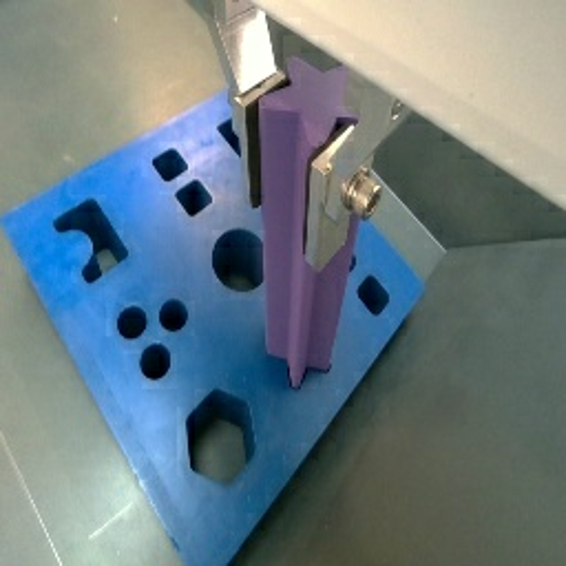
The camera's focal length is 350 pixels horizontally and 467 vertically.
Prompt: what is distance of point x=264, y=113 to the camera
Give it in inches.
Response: 4.9 in

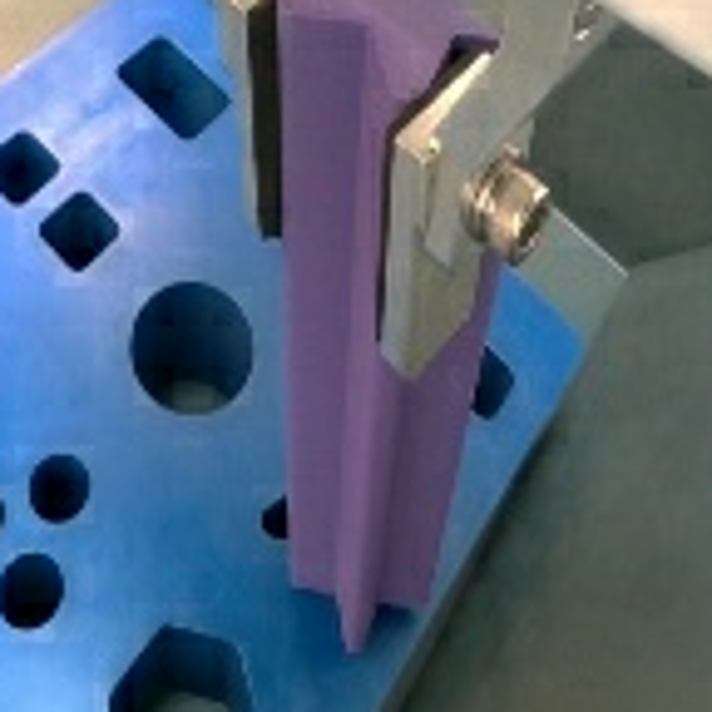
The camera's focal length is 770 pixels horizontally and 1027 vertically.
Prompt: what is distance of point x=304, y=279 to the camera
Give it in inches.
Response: 6.3 in

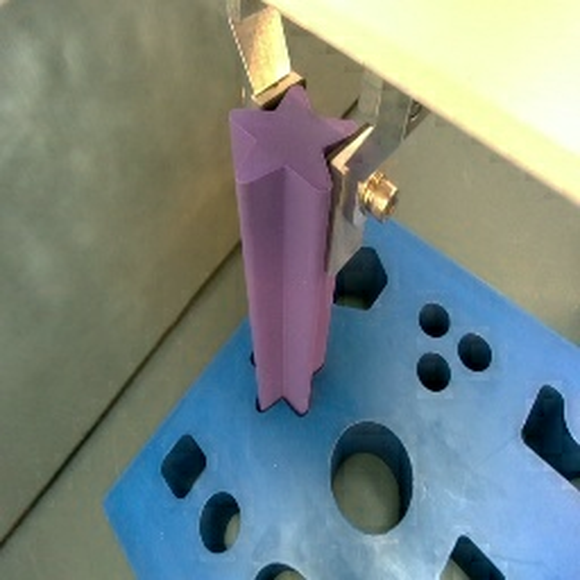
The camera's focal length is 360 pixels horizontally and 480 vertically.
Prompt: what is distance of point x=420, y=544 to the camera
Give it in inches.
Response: 6.6 in

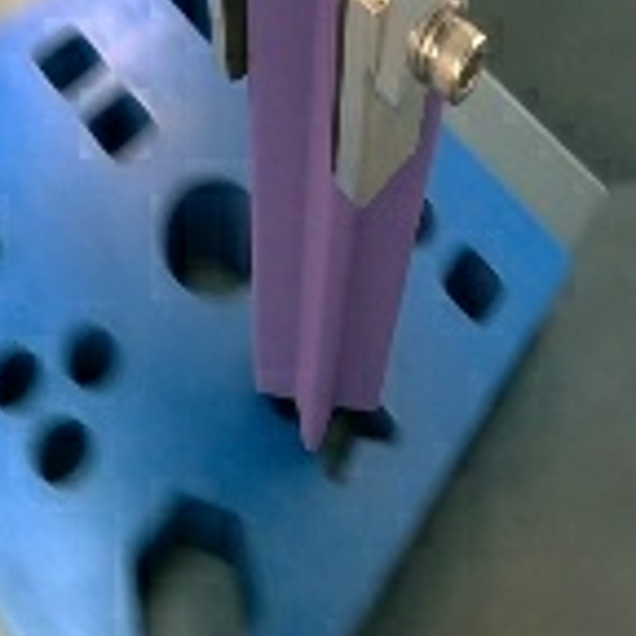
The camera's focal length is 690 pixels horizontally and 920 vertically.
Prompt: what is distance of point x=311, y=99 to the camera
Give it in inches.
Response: 5.9 in

